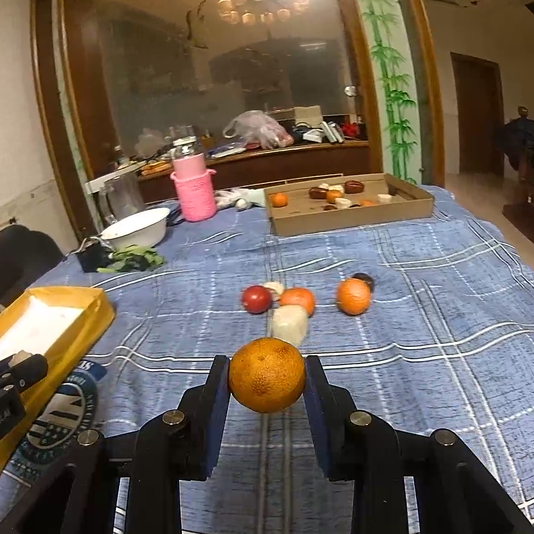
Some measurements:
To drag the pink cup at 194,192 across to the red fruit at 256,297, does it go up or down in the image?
down
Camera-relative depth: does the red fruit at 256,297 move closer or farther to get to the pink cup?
farther
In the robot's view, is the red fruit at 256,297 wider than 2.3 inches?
no
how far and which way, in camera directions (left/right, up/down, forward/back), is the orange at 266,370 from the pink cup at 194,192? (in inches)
5.8 inches to the right, 9.3 inches down, 18.3 inches back
